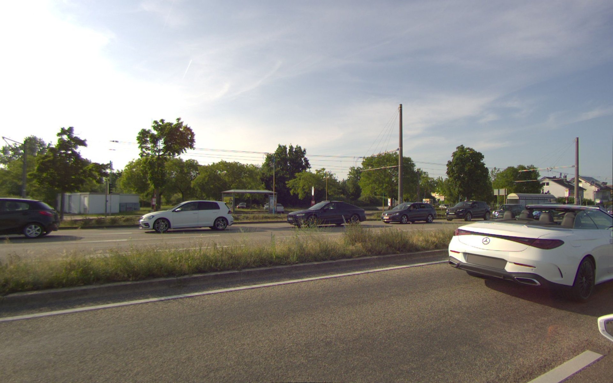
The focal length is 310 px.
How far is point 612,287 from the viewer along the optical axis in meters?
5.55

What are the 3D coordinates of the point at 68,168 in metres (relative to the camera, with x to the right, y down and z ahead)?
(-15.60, -1.57, 20.42)

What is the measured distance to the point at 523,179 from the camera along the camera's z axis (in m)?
55.2

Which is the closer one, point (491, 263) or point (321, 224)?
point (491, 263)

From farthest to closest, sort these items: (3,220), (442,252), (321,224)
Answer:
(321,224)
(3,220)
(442,252)

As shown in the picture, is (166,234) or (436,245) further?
(166,234)

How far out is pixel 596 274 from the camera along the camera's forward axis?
16.7 ft

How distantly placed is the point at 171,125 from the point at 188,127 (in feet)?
3.99

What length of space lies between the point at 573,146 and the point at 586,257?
57.4m

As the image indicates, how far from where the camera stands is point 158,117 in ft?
66.1

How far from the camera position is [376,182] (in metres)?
50.3

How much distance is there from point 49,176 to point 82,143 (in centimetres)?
295

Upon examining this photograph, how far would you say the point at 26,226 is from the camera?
11597 millimetres

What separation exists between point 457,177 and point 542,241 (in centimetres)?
3066

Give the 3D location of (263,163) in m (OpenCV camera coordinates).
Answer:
(-11.32, -7.38, 78.67)

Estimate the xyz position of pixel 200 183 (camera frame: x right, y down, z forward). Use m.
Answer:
(-14.98, -1.30, 43.34)

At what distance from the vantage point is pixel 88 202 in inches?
1623

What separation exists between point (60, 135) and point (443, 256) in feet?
83.4

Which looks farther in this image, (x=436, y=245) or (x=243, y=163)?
(x=243, y=163)

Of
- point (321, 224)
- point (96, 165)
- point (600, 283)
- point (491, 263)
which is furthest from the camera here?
point (96, 165)

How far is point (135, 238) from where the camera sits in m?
10.6

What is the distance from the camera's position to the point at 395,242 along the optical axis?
7554 millimetres

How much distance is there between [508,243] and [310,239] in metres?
4.13
